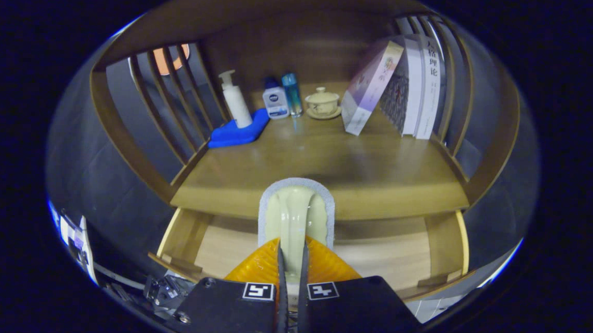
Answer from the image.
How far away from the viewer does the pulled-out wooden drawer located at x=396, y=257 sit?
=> About 0.214 metres.
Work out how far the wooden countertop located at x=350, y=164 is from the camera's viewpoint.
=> Maybe 0.256 metres.
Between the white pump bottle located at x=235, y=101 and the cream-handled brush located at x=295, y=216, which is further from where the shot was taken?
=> The white pump bottle.
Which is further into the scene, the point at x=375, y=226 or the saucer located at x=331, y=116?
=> The saucer located at x=331, y=116 is the farther one.
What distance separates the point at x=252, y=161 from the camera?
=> Somewhere near 0.307 metres.
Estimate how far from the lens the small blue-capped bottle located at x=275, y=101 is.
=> Maybe 0.398 metres.
